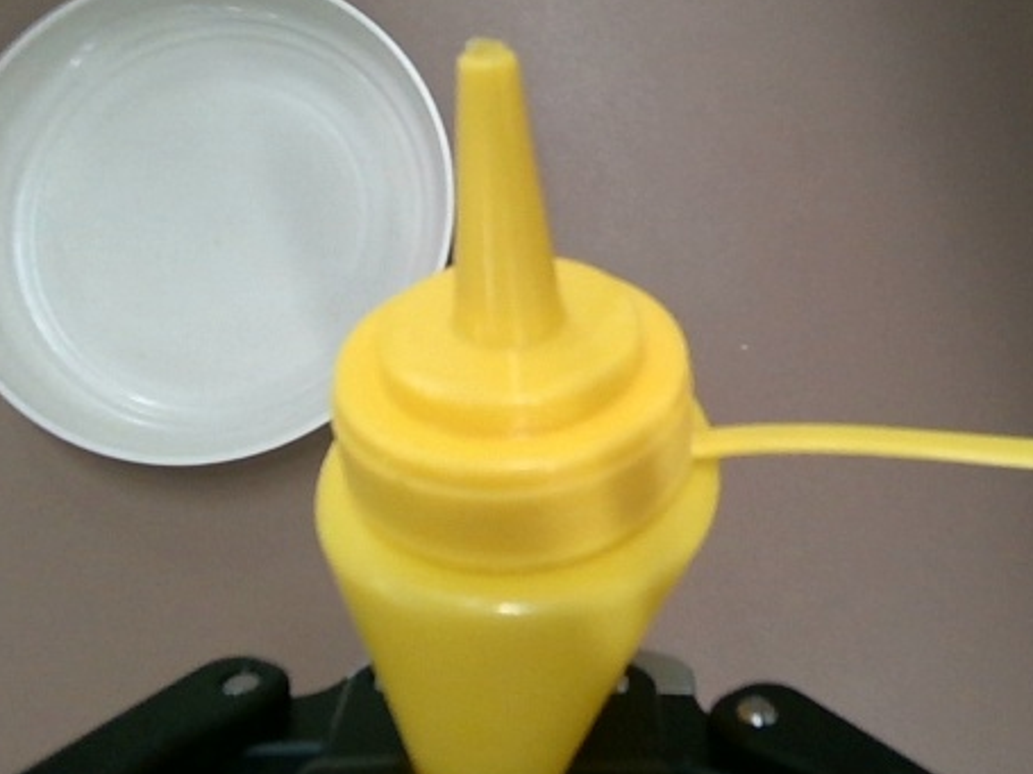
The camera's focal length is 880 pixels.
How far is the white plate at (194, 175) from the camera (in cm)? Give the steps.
True size ≈ 19.9 cm
Opposite edges: (28, 417), (340, 1)
Apparent size = sqrt((340 - 28)^2 + (417 - 1)^2) = 520 px
Depth = focal length * true size / apparent size = 880 * 19.9 / 520 = 33.7 cm
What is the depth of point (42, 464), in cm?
34.8
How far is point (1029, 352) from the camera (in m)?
0.37
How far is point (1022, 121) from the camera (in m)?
0.38
